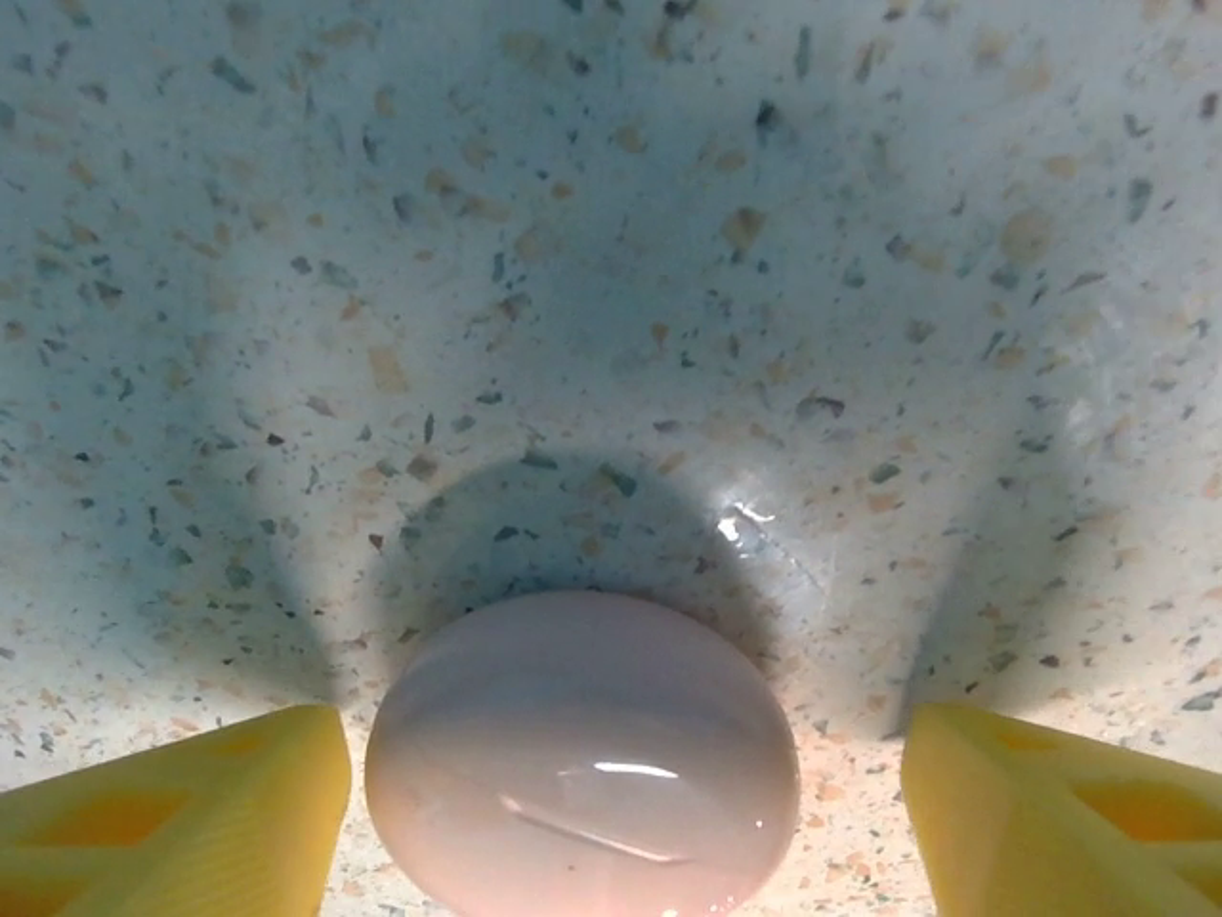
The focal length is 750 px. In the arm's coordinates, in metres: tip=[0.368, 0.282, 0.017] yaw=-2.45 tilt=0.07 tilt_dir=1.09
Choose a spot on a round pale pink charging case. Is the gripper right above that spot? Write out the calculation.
Round pale pink charging case: pixel (583, 755)
Spot straight below the gripper: (624, 743)
Error right in the picture ~ -0.002 m
Error up in the picture ~ 0.015 m
Picture right, in the arm's axes = (cos(yaw), sin(yaw)) = (cos(-2.45), sin(-2.45)) = (-0.770, -0.638)
Picture up, in the arm's axes = (-sin(yaw), cos(yaw)) = (0.638, -0.770)
Move = error right * picture right + error up * picture up = -0.002 * (-0.770, -0.638) + 0.015 * (0.638, -0.770) = (0.011, -0.010) m
Target = tip + move = (0.368, 0.282) + (0.011, -0.010) = (0.379, 0.272) m
Length of the move = sqrt(0.011**2 + (-0.010)**2) = 0.015 m
Lined up (within 0.02 m)? 0.015 < 0.02, so yes
